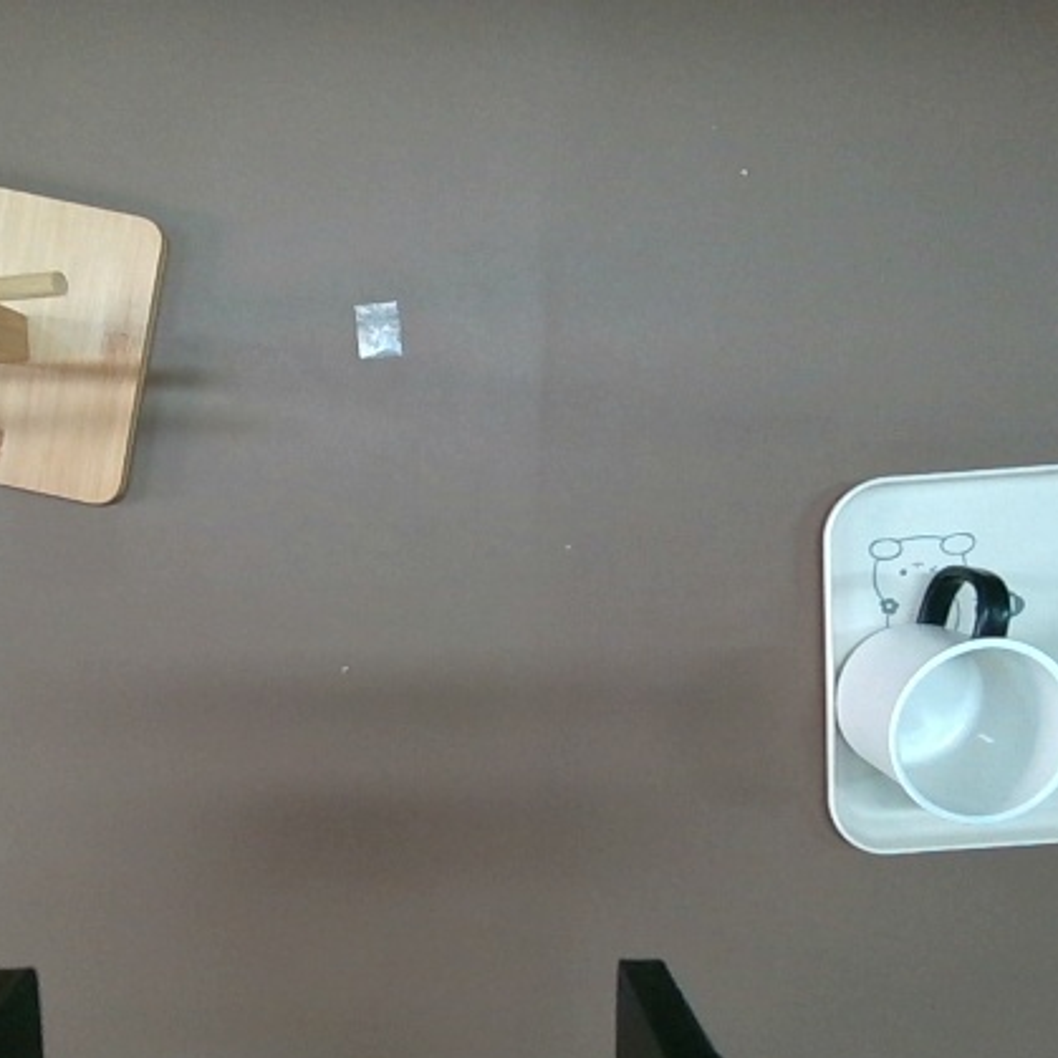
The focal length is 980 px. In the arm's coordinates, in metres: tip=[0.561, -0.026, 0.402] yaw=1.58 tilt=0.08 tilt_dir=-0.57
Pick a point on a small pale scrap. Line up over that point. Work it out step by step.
Small pale scrap: at (374, 316)
Going straight down, the gripper lands at: (408, 620)
Offset right in the image ~ -0.014 m
Offset up in the image ~ 0.169 m
Image right, in the arm's axes = (cos(yaw), sin(yaw)) = (cos(1.58), sin(1.58)) = (-0.009, 1.000)
Image up, in the arm's axes = (-sin(yaw), cos(yaw)) = (-1.000, -0.009)
Move = offset right * image right + offset up * image up = -0.014 * (-0.009, 1.000) + 0.169 * (-1.000, -0.009) = (-0.169, -0.016) m
Target = tip + move = (0.561, -0.026) + (-0.169, -0.016) = (0.392, -0.042) m
Length of the move = sqrt((-0.169)**2 + (-0.016)**2) = 0.170 m
Lined up already (within 0.02 m)? 0.170 >= 0.02, so no
